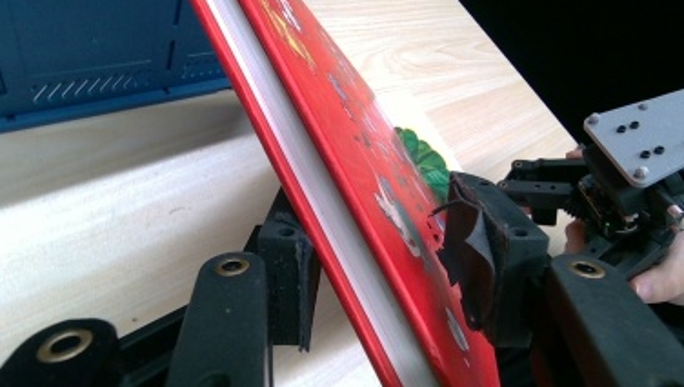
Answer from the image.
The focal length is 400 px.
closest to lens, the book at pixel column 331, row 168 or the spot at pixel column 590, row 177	the book at pixel column 331, row 168
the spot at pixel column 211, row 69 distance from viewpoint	27.1 centimetres
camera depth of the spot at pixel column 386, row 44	41.8 centimetres
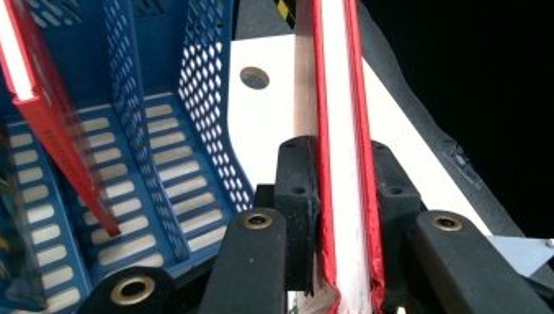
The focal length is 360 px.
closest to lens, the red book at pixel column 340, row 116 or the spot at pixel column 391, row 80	the red book at pixel column 340, row 116
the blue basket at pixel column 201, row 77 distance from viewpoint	41.1 centimetres
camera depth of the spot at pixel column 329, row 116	9.2 centimetres
